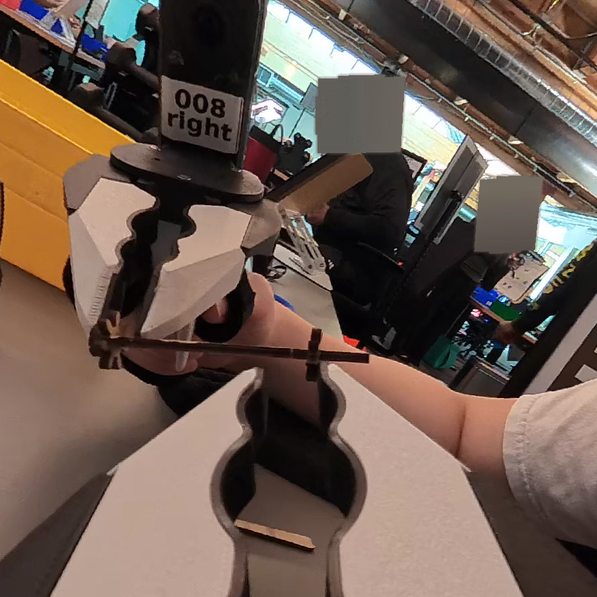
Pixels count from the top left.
Q1. depth check: point x=295, y=146 beyond point x=202, y=519? Return a boolean.
A1. True

Q2. I need the actual distance from point x=345, y=339 to point x=295, y=146, not the on-screen one. Give it in inches.
A2. 64.2 inches.

Q3. From where this photo was taken, how far away is point x=307, y=174 in inches?
A3. 50.0 inches.

